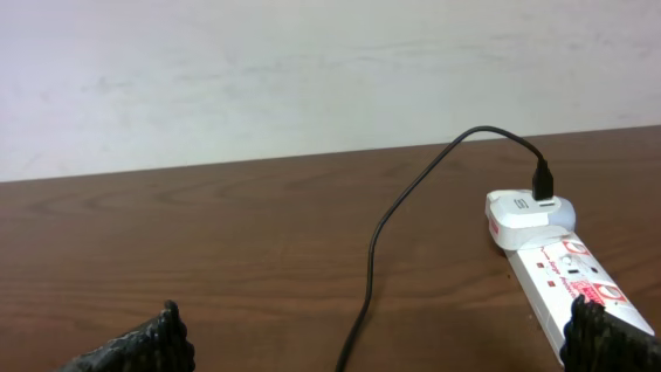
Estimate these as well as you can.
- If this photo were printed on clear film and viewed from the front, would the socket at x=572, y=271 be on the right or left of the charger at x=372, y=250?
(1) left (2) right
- (2)
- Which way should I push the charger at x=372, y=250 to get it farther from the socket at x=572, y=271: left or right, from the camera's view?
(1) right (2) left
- (2)
